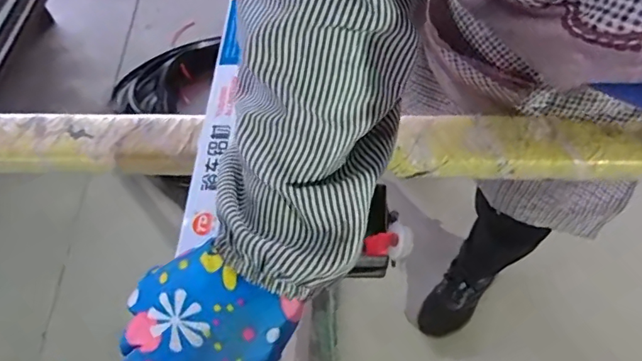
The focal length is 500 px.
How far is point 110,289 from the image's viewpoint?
91.8 centimetres

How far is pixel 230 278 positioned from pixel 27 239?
71.4 centimetres

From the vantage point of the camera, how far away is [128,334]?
0.316 metres

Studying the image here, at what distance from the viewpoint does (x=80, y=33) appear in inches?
75.35

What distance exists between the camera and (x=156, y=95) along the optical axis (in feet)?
5.398

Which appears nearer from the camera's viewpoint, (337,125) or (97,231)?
(337,125)

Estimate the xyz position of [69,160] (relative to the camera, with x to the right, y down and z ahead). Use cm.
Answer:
(-25.1, -2.1, 49.7)

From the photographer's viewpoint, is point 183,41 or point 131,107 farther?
point 183,41

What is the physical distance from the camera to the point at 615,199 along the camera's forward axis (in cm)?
58.6

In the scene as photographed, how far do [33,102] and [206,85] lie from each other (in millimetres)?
569

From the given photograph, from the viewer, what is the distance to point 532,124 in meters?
0.478

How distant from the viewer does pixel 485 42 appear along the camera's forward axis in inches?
17.62

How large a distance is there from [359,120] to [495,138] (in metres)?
0.217

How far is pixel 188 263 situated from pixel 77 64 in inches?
68.71

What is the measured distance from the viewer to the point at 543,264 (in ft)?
4.646

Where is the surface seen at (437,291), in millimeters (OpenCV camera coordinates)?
(282, 266, 1237)

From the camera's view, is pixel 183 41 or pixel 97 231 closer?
pixel 97 231

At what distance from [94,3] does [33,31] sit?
13.96 inches

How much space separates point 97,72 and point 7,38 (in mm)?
313

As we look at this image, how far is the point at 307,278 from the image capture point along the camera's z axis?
310 millimetres

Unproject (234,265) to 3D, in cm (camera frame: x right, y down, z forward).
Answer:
(-5.4, 5.3, 31.6)

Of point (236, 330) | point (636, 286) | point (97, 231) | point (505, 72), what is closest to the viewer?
point (236, 330)

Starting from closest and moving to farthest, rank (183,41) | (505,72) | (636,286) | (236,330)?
1. (236,330)
2. (505,72)
3. (636,286)
4. (183,41)
